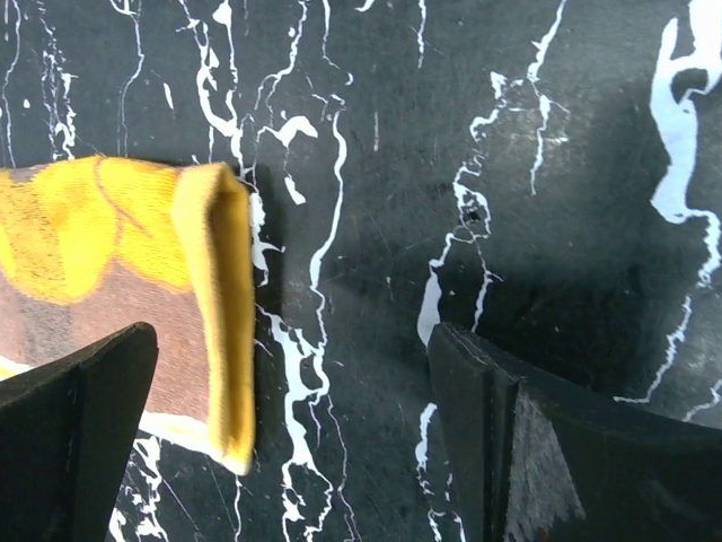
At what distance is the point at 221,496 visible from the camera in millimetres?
221

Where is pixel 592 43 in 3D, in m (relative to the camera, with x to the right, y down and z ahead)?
(0.056, -0.055, 0.124)

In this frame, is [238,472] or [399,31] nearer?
[399,31]

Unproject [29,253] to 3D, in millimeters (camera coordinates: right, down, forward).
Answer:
(-168, -9, 234)

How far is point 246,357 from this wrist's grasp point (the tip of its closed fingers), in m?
0.053

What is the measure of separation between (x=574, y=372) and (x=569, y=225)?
41mm

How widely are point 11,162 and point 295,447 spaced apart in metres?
0.214

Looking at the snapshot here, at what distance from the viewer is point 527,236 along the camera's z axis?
139mm

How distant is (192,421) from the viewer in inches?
8.05

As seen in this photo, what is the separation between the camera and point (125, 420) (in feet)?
0.389

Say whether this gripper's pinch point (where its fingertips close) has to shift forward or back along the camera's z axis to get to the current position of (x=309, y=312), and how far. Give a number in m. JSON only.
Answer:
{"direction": "forward", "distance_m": 0.030}

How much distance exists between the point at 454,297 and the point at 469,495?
2.26 inches

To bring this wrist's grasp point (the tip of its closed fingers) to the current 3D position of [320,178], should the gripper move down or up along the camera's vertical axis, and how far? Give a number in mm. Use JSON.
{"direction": "up", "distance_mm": 50}

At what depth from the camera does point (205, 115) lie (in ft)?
0.595

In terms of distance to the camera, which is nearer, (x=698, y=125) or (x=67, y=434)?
(x=67, y=434)

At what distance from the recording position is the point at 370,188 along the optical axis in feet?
0.517

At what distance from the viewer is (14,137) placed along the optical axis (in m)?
0.242

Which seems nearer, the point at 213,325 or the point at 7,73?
the point at 213,325

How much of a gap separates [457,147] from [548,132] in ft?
0.079

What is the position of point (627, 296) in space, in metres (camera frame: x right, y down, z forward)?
(0.068, 0.007, 0.131)

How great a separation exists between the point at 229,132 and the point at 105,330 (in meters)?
0.117

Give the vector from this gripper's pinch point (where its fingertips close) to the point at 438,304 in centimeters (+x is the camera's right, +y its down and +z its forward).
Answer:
(4.5, -0.8, 0.7)

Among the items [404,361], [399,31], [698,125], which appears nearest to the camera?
[698,125]

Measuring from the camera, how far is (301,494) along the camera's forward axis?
0.648 feet

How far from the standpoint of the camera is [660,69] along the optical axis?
0.119 metres

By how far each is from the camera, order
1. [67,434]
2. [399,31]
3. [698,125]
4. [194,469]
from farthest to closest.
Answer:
[194,469]
[399,31]
[698,125]
[67,434]

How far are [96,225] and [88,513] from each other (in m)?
0.140
